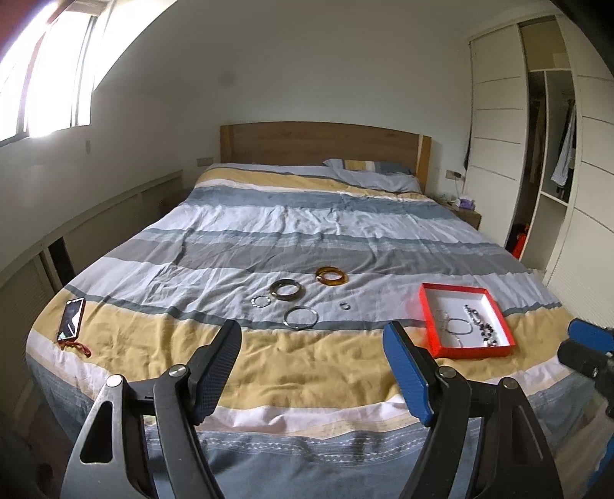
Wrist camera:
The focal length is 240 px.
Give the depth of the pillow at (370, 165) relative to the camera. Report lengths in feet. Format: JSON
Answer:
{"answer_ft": 6.0}
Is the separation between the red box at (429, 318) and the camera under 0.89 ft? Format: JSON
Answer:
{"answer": false}
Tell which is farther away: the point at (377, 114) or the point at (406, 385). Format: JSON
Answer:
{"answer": "point at (377, 114)"}
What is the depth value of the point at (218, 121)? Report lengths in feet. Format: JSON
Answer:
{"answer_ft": 5.7}
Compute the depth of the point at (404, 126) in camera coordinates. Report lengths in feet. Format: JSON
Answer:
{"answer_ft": 5.7}
